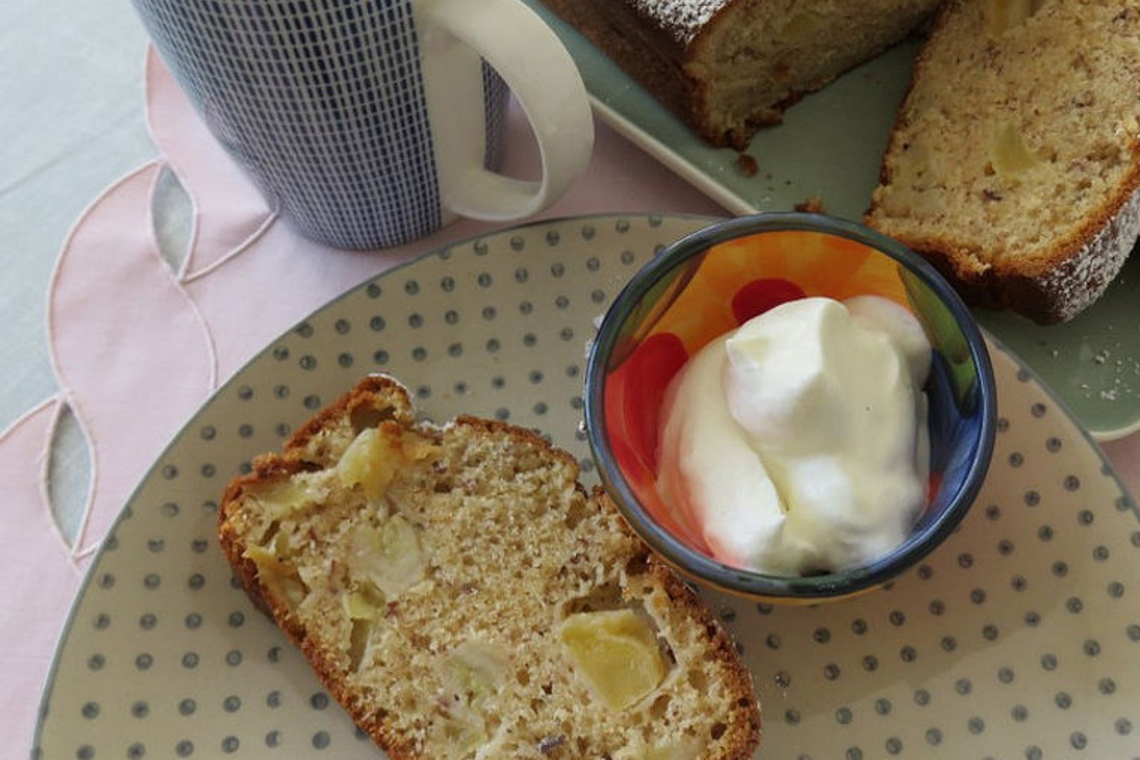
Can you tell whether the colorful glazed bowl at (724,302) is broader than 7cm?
yes
